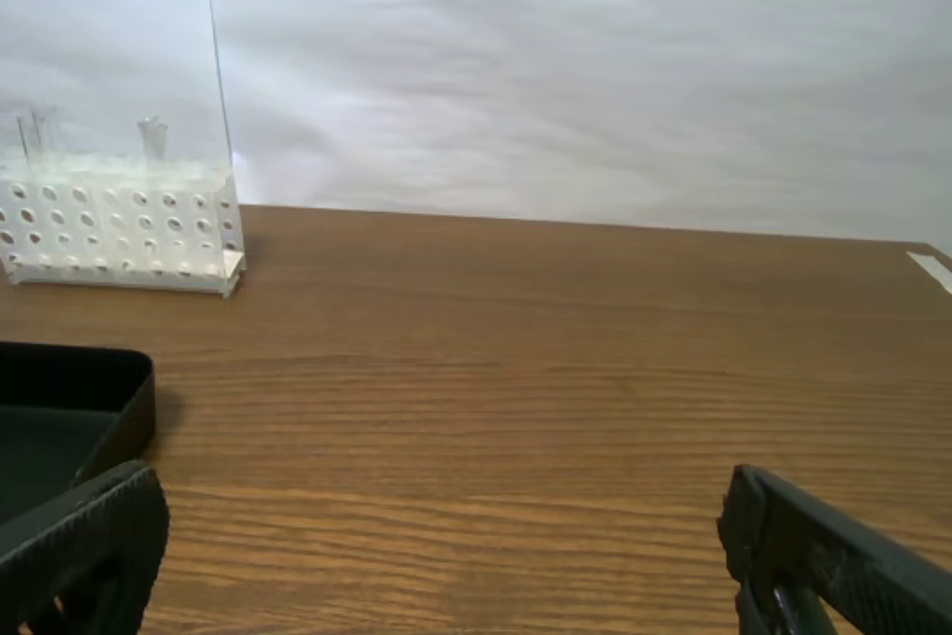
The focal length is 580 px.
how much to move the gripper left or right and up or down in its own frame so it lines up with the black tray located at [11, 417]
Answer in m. It's 0.257 m left and 0.134 m down in the gripper's frame.
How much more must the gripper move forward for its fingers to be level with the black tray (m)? Around 0.192 m to go.
